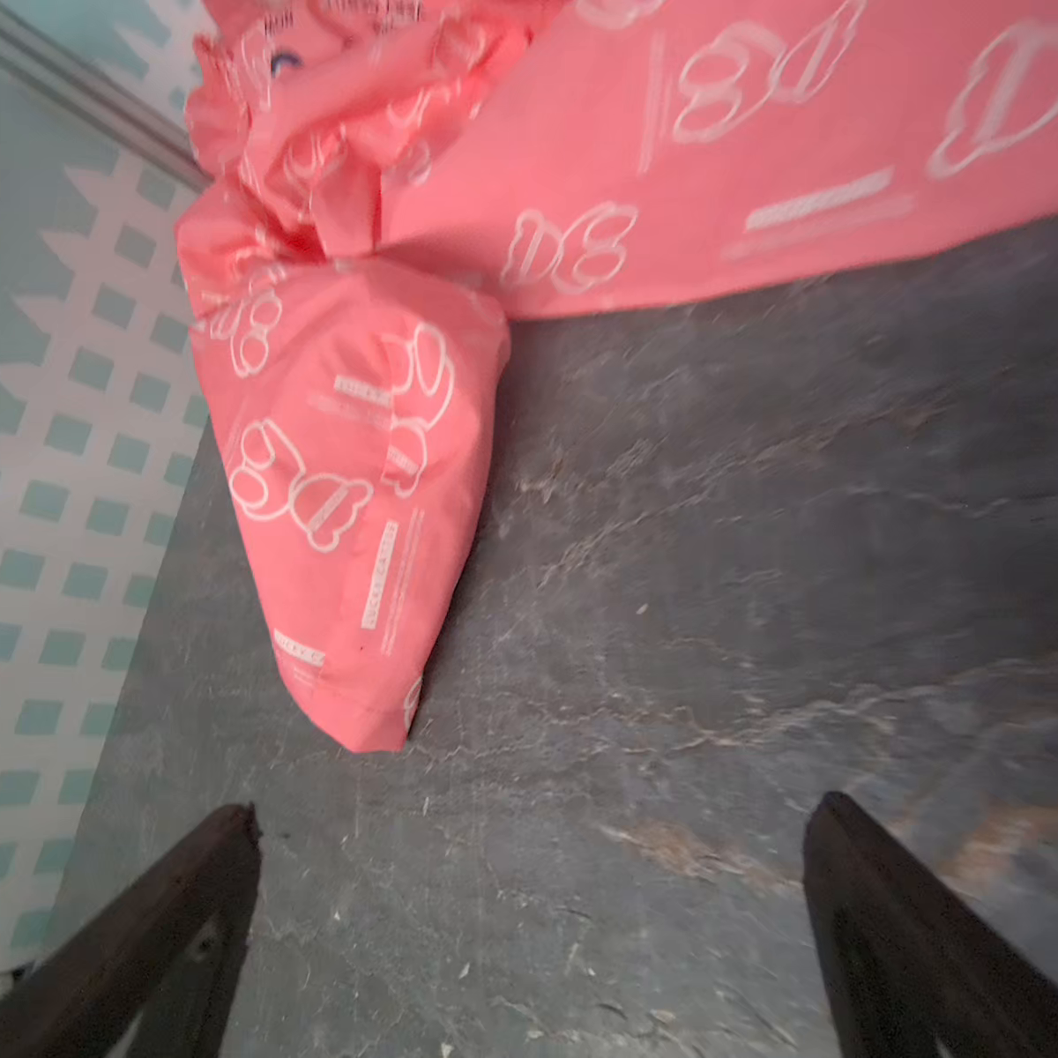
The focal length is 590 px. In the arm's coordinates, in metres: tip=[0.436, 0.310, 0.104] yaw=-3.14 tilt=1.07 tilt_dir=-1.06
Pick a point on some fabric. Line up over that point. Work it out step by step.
Fabric: pixel (599, 156)
Where the gripper would land: (751, 836)
Error right in the image ≈ -0.022 m
Error up in the image ≈ 0.240 m
Image right, in the arm's axes = (cos(yaw), sin(yaw)) = (cos(-3.14), sin(-3.14)) = (-1.000, -0.002)
Image up, in the arm's axes = (-sin(yaw), cos(yaw)) = (0.002, -1.000)
Move = error right × image right + error up × image up = -0.022 × (-1.000, -0.002) + 0.240 × (0.002, -1.000) = (0.022, -0.240) m
Goal = tip + move = (0.436, 0.310) + (0.022, -0.240) = (0.458, 0.070) m
Distance to move = √(0.022² + (-0.240)²) = 0.241 m
Lined up already (within 0.02 m)? 0.241 ≥ 0.02, so no
